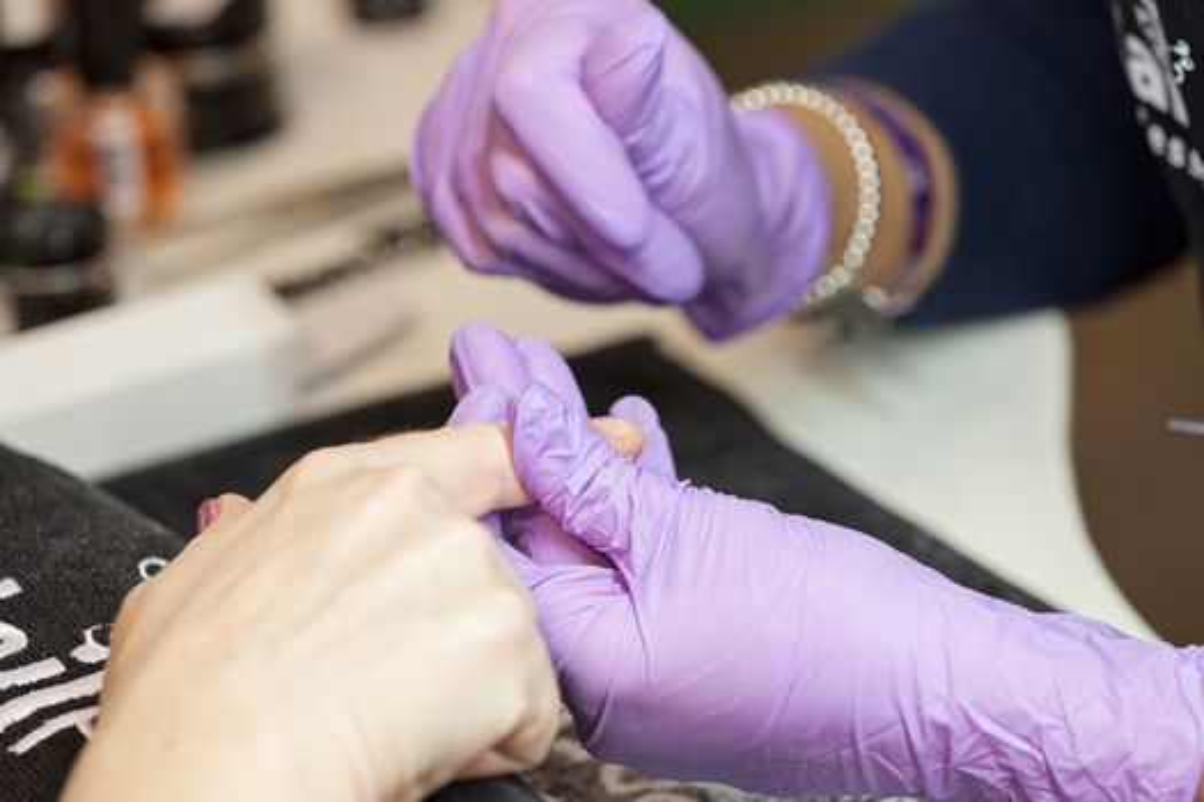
(1) Whats the length of the dark purple bracelet at 913,179
Solution: Roughly 6.3 cm at its longest.
(2) From the image, estimate how long the pearl beaded bracelet at 865,189 really is.
Solution: About 6.6 cm.
(3) If I'm looking through this camera, how far away is the dark purple bracelet at 913,179?
Solution: About 82.2 cm.
